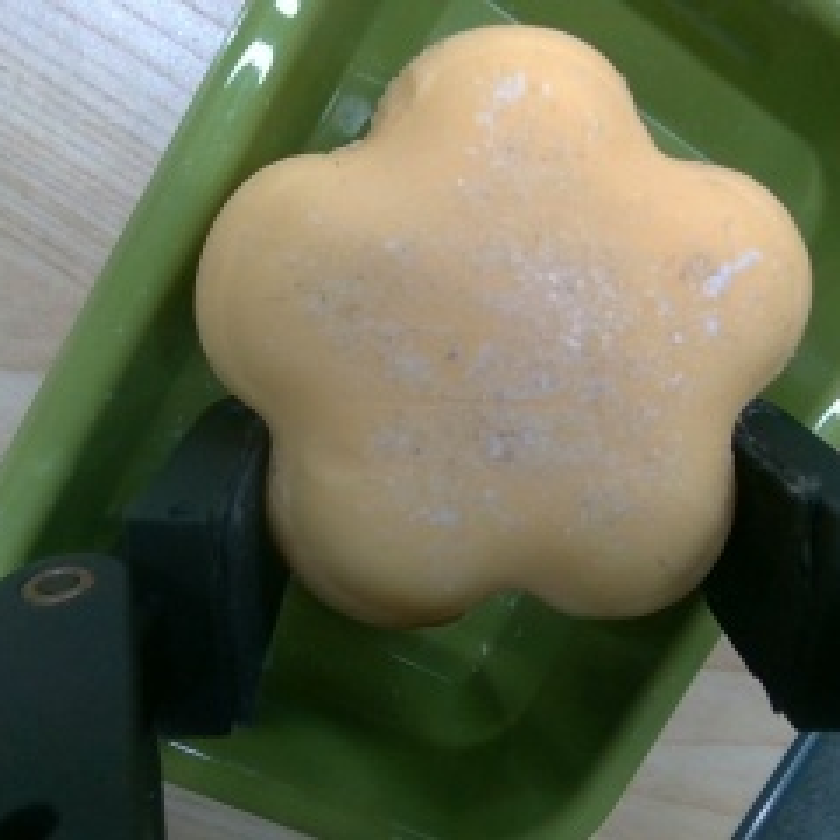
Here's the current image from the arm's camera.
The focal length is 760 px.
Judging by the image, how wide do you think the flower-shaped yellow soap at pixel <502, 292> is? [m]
About 0.061 meters across.
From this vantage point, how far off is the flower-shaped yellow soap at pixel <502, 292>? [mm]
Somewhere near 70 millimeters.
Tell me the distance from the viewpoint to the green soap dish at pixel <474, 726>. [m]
Close to 0.126 meters.
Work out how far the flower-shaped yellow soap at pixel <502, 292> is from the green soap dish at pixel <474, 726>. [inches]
About 3.3 inches.
